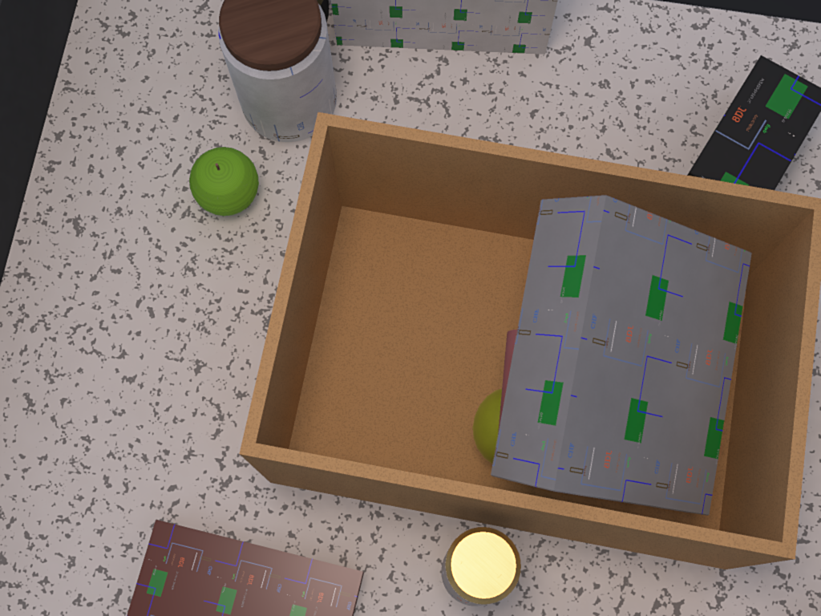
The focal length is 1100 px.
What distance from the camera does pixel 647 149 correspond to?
0.997 m

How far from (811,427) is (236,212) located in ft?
1.716

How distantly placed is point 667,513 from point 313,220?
1.238ft

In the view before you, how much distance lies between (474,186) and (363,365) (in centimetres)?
18.3

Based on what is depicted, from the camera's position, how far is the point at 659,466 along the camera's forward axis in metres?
0.776

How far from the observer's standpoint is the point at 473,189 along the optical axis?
886 millimetres

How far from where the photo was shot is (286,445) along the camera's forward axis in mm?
906

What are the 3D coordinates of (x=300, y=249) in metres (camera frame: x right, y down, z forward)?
(-0.080, -0.043, 0.796)

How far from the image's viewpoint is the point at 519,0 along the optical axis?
36.83 inches

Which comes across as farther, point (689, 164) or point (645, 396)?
point (689, 164)

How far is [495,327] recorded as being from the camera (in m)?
0.949

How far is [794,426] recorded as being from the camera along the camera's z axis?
0.757m

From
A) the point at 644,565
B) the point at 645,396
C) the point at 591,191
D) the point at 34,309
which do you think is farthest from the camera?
the point at 34,309

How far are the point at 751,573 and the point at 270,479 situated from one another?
398mm

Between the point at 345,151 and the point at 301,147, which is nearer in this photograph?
the point at 345,151

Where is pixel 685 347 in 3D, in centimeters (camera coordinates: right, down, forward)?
(19.7, 2.8, 78.9)

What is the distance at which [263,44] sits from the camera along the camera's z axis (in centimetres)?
86.3
